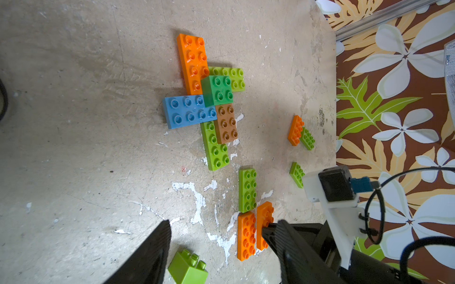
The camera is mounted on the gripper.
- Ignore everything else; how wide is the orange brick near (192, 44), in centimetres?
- 3.2 cm
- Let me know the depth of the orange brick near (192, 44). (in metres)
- 0.187 m
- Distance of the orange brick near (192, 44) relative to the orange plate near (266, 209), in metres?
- 0.245 m
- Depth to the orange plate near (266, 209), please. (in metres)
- 0.258 m
